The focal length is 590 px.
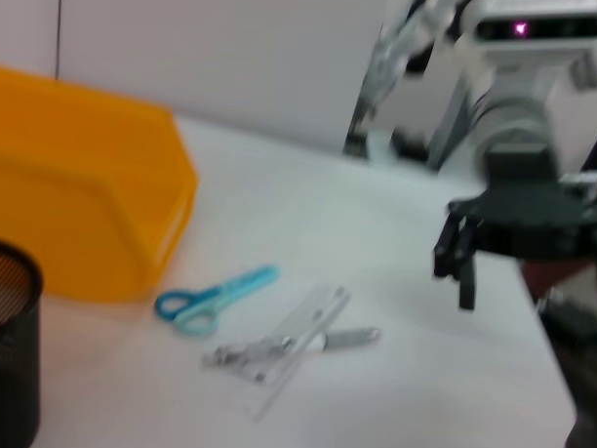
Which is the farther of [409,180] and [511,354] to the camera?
[409,180]

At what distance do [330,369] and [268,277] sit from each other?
0.11 m

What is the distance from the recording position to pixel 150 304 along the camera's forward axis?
0.45m

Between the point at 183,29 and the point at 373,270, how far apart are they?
413 millimetres

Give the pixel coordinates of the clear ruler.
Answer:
(298,342)

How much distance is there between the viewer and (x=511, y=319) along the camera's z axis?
0.55 metres

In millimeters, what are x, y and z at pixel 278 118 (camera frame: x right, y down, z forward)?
(-27, -143, 806)

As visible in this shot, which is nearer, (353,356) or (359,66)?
(353,356)

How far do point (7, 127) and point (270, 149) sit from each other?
0.33 metres

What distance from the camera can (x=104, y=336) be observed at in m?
0.41

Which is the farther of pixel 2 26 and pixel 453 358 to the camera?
pixel 2 26

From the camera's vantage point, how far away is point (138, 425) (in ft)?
1.18

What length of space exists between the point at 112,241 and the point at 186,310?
85mm

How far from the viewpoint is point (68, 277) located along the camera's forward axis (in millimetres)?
420

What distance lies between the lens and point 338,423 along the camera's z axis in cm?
39.7

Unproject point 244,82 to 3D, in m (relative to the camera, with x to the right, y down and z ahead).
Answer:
(-0.072, -0.187, 0.786)

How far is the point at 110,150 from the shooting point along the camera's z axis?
1.602ft

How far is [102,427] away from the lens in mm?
353
